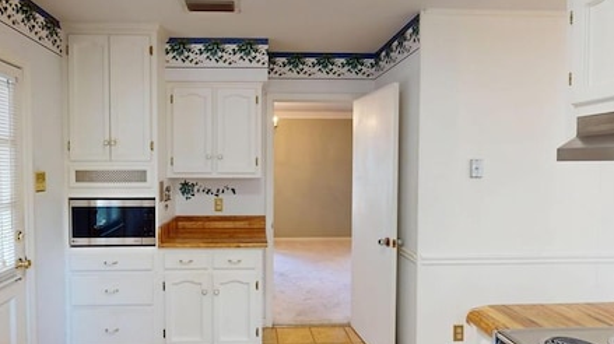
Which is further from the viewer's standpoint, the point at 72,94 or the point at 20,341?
the point at 72,94

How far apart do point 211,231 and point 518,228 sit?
7.41 ft

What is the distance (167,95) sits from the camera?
2972 millimetres

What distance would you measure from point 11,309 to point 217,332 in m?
1.32

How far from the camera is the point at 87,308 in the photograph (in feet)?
8.45

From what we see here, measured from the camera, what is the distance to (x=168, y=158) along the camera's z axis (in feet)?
9.83

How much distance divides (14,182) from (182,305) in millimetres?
1370

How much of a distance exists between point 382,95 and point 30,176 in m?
2.33

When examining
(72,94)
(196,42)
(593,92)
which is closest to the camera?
(593,92)

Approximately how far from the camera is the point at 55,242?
7.90 ft

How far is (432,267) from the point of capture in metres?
2.59

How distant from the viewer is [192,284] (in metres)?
2.73

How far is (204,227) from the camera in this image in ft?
10.8

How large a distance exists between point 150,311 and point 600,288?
9.87 feet

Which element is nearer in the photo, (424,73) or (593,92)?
(593,92)

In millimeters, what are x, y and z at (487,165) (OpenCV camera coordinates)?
(1122, -39, 2609)

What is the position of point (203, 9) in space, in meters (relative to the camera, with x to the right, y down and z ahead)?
(-0.66, -1.02, 2.39)

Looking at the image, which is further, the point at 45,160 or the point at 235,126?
the point at 235,126

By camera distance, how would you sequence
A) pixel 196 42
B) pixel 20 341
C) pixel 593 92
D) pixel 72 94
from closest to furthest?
pixel 593 92, pixel 20 341, pixel 72 94, pixel 196 42

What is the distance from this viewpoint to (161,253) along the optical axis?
268cm

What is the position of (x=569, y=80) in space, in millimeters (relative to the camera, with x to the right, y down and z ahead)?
(862, -304, 1404)

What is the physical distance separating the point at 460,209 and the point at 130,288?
2291 mm

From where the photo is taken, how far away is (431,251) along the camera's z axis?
8.49 ft
